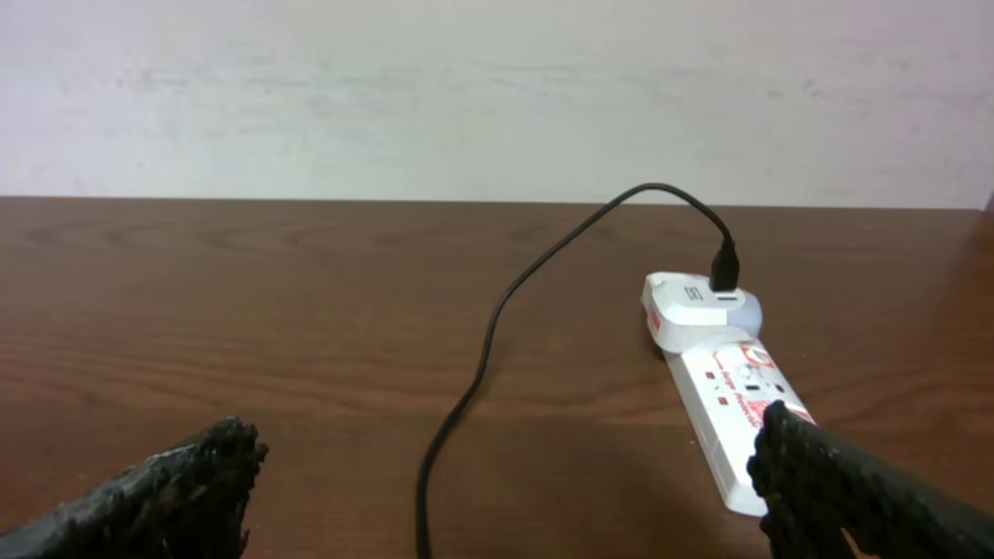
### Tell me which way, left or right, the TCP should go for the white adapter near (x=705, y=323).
Right.

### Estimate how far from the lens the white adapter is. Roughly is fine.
31 cm.

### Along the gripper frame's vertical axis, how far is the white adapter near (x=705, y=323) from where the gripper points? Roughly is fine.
Down by 9 cm.

